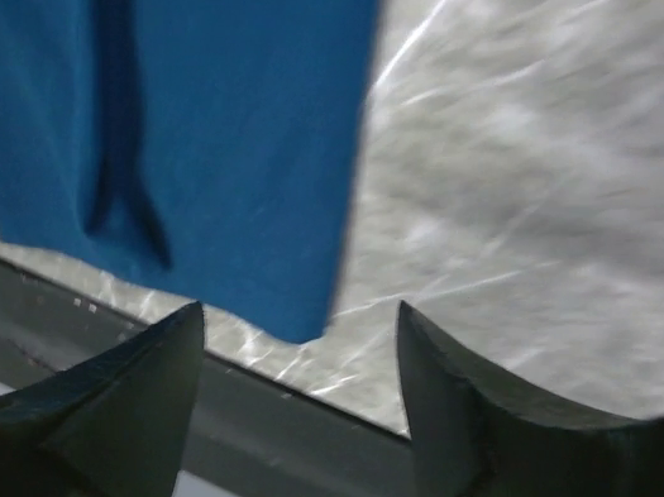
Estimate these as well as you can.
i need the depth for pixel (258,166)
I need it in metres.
around 0.212 m
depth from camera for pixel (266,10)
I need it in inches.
around 7.2 in
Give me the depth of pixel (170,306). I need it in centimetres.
around 28.0 cm
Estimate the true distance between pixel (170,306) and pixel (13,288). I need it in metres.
around 0.120 m
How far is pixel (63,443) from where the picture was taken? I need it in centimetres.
around 6.8 cm
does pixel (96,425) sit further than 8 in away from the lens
no
